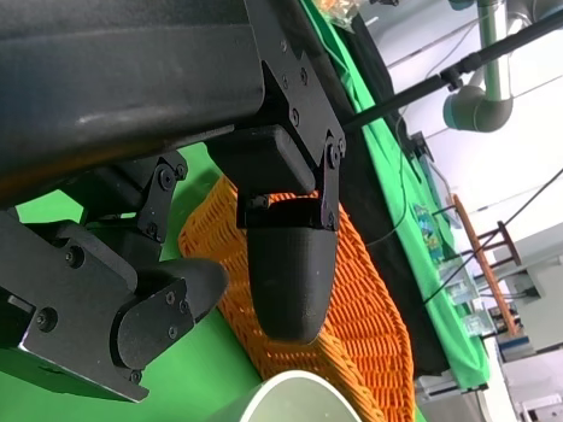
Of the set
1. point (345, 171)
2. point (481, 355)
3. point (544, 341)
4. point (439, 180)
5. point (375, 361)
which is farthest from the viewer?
point (439, 180)

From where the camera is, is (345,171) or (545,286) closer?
(345,171)

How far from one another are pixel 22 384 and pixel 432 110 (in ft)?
6.243

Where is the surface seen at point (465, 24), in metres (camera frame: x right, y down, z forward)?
(0.670, -0.675, 1.756)

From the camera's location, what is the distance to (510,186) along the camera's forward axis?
198.3cm

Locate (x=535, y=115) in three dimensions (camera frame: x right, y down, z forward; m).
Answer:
(1.009, -0.379, 1.897)

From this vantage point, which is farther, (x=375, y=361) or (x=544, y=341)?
(x=544, y=341)

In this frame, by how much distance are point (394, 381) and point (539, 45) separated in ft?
5.790

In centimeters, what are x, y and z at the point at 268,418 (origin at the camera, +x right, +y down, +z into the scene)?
(-0.8, 12.6, 27.9)

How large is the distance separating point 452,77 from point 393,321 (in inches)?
18.82

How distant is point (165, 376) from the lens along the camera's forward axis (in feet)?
0.966

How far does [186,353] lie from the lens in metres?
0.320

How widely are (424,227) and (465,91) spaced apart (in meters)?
0.652

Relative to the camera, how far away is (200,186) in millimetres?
428

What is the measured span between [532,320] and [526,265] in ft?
0.697

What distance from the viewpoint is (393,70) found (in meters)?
1.862

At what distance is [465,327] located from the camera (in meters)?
1.050

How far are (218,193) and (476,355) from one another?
0.906 metres

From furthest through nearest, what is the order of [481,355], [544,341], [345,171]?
[544,341] > [481,355] > [345,171]

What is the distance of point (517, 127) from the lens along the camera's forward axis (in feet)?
6.299

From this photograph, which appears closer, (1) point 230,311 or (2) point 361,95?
(1) point 230,311

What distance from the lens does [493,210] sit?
202.4cm

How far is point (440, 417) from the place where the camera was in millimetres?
2062
